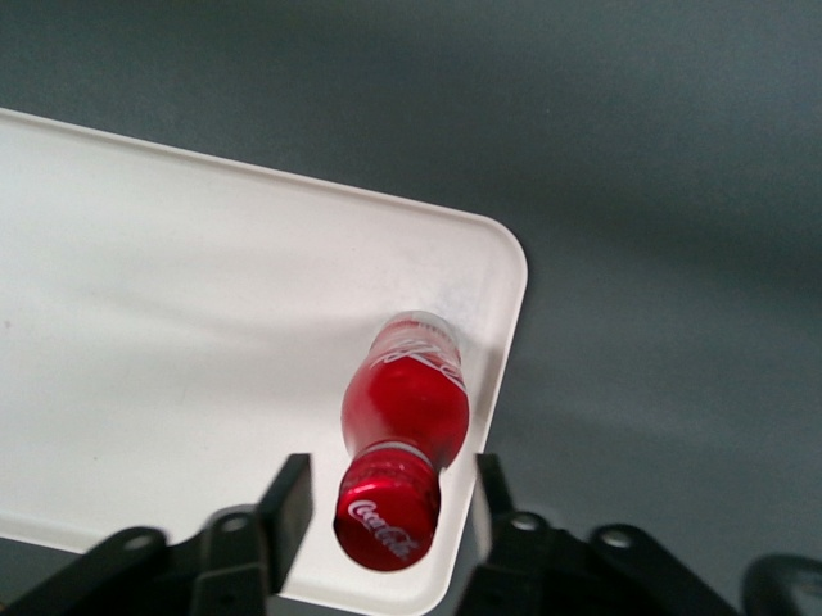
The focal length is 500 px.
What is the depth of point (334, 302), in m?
0.304
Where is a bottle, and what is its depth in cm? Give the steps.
Location: (406, 398)
Edges: (345, 437), (462, 445)
Size in the image = sqrt((462 - 345)**2 + (445 - 437)**2) = 117 px
Real size ~ 4.4 cm
Depth = focal length * real size / size in the image = 500 * 4.4 / 117 = 18.8 cm
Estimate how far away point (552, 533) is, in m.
0.103
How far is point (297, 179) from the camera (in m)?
0.292
